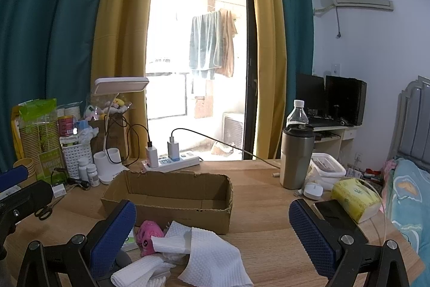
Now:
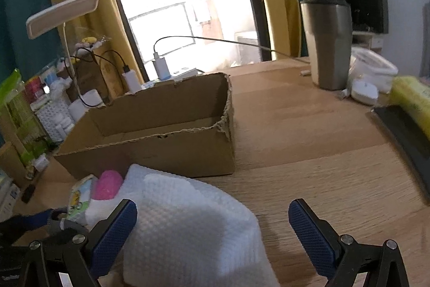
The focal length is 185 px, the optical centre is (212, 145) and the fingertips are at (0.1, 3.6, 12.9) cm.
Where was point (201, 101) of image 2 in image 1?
[209, 189]
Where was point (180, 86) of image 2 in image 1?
[198, 177]
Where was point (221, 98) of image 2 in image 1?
[221, 190]
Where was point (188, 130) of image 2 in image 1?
[213, 210]
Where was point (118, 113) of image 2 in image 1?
[147, 181]
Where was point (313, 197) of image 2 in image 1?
[268, 248]
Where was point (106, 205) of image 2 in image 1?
[164, 240]
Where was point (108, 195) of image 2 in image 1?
[157, 235]
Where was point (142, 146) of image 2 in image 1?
[184, 213]
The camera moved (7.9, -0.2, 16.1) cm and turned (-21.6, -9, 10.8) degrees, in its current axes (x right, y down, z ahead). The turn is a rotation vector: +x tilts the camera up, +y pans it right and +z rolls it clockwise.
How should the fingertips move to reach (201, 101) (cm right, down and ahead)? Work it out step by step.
Match in image 1: (209, 189)
Lens distortion: small
With the camera's turn undone = (209, 189) rotated by (21.6, 9, -10.8) degrees = (240, 116)
Parallax in x = 240 - 201 = 39 px
Pixels from centre = 240 - 212 = 28 px
Depth = (focal length * move right - pixels from centre * move ahead) / parallax = (185 * 7.9 - 28 * 16.1) / 39 = (1461.5 - 450.8) / 39 = 1010.7 / 39 = 25.9 cm
Right of the camera ≈ -1.6 cm
Down from the camera ≈ -6.4 cm
From the fingertips = (right, down, depth) - fingertips = (-1.6, -6.4, 25.9) - (0.1, 3.6, 12.9) = (-1.7, -10.0, 13.0) cm
Would the fingertips close on that exact spot? no
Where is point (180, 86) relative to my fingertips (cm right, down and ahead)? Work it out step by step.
Match in image 1: (198, 177)
Lens distortion: small
With the camera's turn undone = (198, 177) rotated by (21.6, 9, -10.8) degrees = (227, 106)
Parallax in x = 227 - 180 = 47 px
Pixels from centre = 227 - 212 = 15 px
Depth = (focal length * move right - pixels from centre * move ahead) / parallax = (185 * 7.9 - 15 * 16.1) / 47 = (1461.5 - 241.5) / 47 = 1220 / 47 = 26.0 cm
Right of the camera ≈ -4.6 cm
Down from the camera ≈ -8.8 cm
From the fingertips = (right, down, depth) - fingertips = (-4.6, -8.8, 26.0) - (0.1, 3.6, 12.9) = (-4.7, -12.4, 13.1) cm
Would the fingertips close on that exact spot? no
